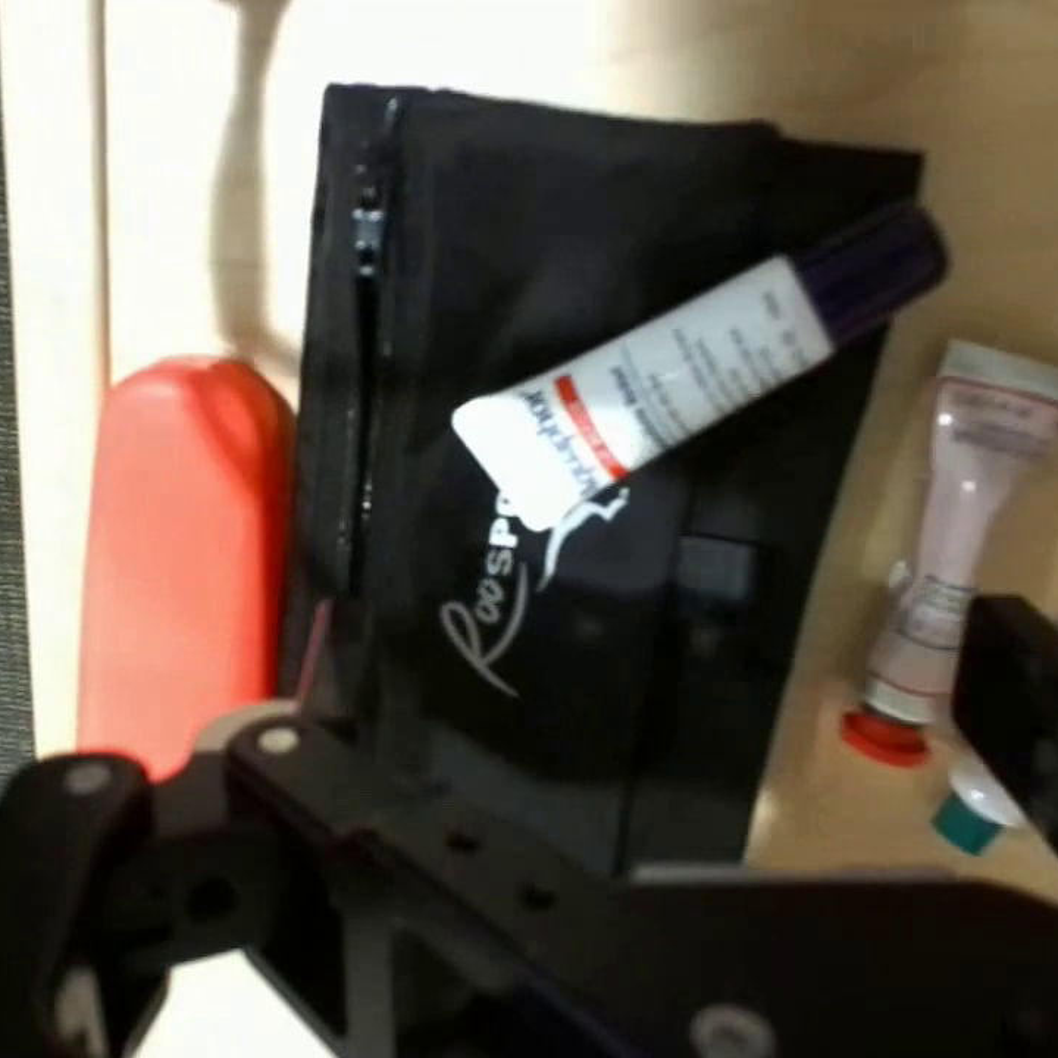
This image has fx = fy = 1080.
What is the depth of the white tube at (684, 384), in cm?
17.8
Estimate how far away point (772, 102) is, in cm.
18.6
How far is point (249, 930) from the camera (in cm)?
11.6
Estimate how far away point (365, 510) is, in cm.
19.5
